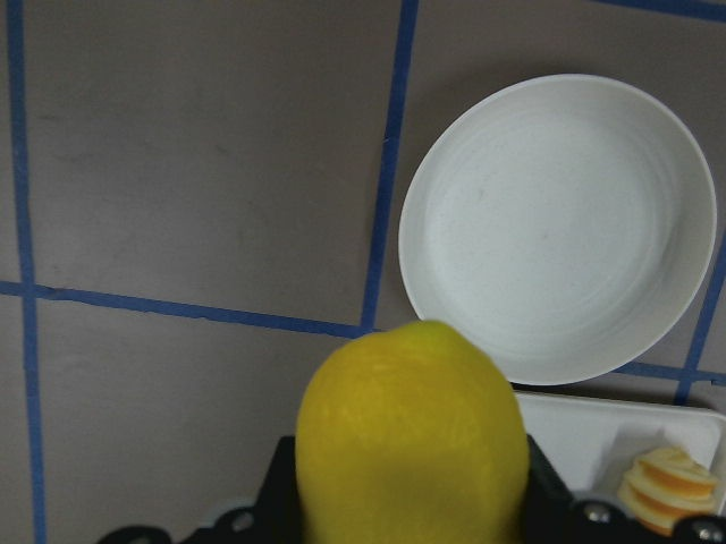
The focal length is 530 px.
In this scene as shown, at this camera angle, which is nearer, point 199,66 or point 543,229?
point 199,66

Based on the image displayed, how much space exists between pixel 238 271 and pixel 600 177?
0.808ft

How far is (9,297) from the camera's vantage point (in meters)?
0.367

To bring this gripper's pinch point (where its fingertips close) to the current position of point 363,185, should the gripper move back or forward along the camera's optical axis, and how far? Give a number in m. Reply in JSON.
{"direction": "forward", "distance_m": 0.184}

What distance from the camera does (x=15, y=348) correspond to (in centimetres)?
37.8

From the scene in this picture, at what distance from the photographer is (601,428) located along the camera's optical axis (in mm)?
388

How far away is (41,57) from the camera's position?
0.323 meters

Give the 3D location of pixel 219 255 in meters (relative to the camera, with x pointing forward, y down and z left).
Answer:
(0.358, -0.011, 0.099)

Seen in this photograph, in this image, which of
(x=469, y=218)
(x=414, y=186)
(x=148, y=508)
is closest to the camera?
(x=414, y=186)

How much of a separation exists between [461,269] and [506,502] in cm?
23.4

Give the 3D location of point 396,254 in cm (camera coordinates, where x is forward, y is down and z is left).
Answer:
(35.7, -1.2, -2.1)

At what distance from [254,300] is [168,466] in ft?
0.504

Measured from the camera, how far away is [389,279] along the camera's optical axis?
362 mm

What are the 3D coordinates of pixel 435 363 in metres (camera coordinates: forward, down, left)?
(0.145, 0.025, -0.019)

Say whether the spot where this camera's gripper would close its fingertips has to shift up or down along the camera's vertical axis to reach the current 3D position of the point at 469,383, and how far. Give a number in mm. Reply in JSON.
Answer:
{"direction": "up", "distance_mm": 27}

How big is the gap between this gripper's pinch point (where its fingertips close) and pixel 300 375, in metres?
0.231

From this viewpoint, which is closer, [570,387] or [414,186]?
[414,186]

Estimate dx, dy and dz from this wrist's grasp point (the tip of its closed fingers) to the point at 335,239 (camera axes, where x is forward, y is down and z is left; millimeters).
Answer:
(194, -79, 32)

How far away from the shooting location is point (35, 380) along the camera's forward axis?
385 millimetres

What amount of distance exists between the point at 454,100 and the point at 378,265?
0.384 feet

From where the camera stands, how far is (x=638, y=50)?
0.320 metres

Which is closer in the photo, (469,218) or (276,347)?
(469,218)

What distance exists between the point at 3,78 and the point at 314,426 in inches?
12.91

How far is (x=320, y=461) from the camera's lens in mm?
130

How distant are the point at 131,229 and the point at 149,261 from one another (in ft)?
0.079

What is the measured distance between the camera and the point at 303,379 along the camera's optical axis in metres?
0.383

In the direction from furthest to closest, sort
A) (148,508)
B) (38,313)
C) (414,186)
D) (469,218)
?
(148,508), (38,313), (469,218), (414,186)
